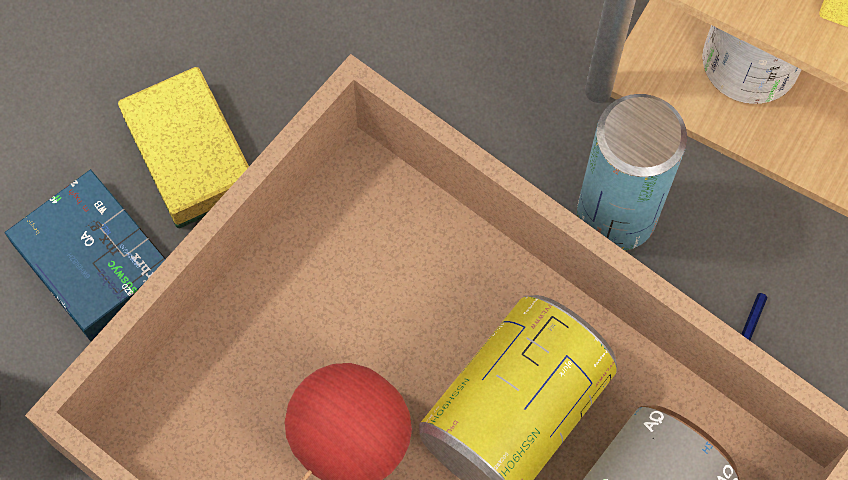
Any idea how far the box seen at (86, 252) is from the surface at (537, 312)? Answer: ~11.5 inches
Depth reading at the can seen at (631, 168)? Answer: ~37.1 inches
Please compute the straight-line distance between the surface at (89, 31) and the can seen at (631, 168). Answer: ~16.0 inches
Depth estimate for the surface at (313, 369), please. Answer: ~40.7 inches
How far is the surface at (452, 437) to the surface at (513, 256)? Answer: ~6.3 inches
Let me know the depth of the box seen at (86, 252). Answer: ~40.9 inches
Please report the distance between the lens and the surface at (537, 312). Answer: ~38.4 inches
